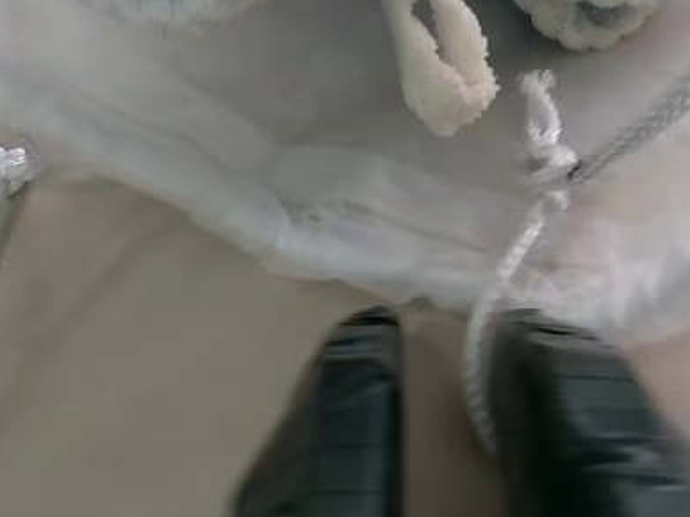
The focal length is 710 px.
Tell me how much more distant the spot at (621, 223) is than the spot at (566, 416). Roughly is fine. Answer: 34 millimetres.
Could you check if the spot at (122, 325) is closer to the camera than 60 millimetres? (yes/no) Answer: No.
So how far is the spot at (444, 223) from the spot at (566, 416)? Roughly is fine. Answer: 49 millimetres.
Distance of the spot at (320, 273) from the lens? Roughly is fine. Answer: 109 millimetres.
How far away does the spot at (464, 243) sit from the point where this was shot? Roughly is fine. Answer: 106 millimetres.
